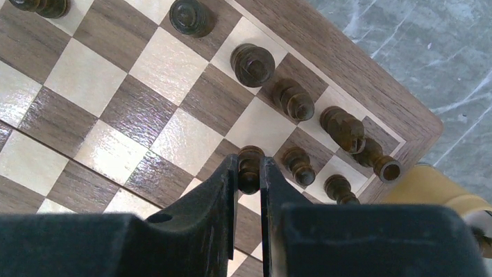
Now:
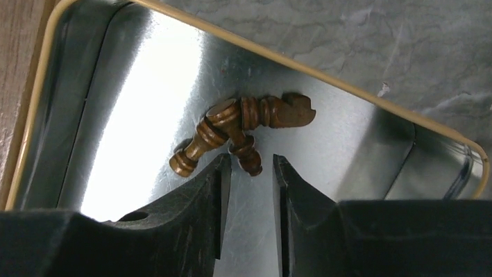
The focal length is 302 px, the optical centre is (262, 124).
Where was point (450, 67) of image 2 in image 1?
out of view
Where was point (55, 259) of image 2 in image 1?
on the gripper
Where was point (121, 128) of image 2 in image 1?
hidden
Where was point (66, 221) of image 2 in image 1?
on the gripper
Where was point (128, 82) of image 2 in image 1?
hidden
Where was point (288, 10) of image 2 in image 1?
out of view
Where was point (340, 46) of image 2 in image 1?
out of view
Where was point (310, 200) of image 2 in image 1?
on the gripper
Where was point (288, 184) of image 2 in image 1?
on the gripper
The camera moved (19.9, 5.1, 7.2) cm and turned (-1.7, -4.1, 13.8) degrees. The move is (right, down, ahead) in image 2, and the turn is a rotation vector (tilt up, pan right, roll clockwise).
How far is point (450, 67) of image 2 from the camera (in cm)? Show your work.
Match in image 1: out of view, so can't triangulate
Depth by eye ≈ 17.6 cm
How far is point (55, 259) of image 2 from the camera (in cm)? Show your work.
Match in image 1: it moves with the camera, so can't triangulate
Depth by eye ≈ 3.1 cm
